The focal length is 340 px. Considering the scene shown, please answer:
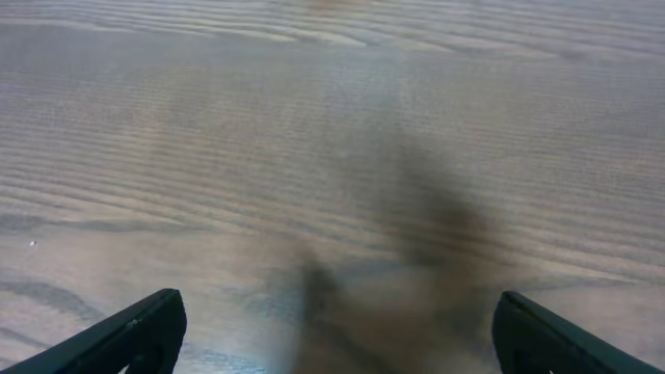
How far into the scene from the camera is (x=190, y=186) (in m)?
0.231

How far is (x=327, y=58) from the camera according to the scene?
28.4 cm

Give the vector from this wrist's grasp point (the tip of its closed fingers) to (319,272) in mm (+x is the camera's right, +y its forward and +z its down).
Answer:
(-8, 103, 16)

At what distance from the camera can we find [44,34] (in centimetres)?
31.8

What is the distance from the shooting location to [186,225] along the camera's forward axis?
21.8cm

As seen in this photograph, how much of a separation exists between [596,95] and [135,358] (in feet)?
1.043

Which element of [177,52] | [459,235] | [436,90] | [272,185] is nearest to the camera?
[459,235]

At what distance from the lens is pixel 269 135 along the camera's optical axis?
0.815 feet

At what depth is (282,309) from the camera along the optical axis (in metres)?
0.190

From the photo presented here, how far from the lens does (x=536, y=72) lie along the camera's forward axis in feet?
0.869

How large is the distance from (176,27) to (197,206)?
0.640ft

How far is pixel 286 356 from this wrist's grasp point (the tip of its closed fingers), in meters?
0.103

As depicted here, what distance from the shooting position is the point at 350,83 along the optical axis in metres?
0.269

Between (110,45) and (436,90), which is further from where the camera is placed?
(110,45)

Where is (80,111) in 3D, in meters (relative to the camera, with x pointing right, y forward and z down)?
(-0.205, 0.269, -0.061)

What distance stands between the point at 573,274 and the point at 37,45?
1.530 ft

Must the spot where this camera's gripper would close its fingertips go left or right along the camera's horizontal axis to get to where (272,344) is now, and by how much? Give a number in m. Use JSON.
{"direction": "left", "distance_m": 0.033}

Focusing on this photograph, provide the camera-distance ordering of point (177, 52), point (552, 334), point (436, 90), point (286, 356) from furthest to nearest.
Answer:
point (177, 52) > point (436, 90) > point (286, 356) > point (552, 334)

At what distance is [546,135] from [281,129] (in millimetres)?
189

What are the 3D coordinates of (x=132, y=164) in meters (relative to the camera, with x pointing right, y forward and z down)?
(-0.147, 0.242, -0.017)

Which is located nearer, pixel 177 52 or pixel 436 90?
pixel 436 90

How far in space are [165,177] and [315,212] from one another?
110 mm

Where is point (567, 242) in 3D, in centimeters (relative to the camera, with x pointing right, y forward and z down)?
(13.9, 19.9, 3.3)

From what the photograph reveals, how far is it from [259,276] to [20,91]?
273 mm

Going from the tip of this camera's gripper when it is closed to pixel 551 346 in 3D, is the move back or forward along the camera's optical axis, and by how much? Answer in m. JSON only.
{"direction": "back", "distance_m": 0.025}

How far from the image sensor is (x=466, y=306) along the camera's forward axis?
0.185 metres

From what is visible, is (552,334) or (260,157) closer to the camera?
(552,334)
